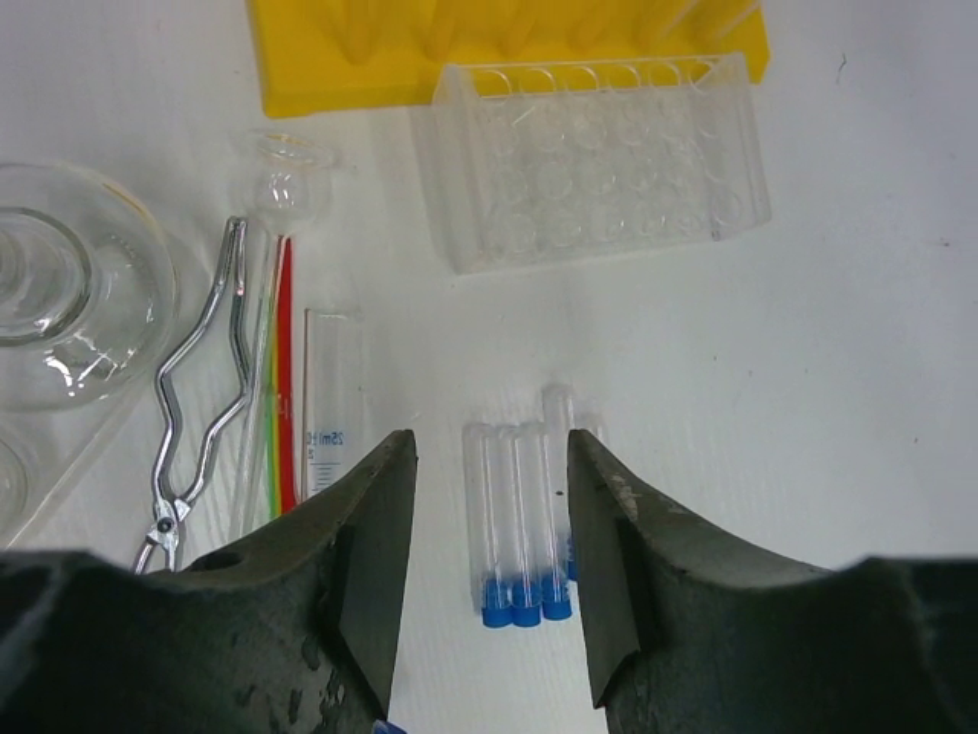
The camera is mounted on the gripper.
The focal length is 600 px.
Q: Would the fingertips stop short of being level with the measuring tube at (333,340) if the gripper moved 17 centimetres the way it points? Return a boolean.
A: False
Q: Relative to where the blue cap at (497,615) is in the frame, is the measuring tube up or down?
A: up
Q: On the image's horizontal axis, does the measuring tube fall left or right of the blue cap at (497,615)?
A: left
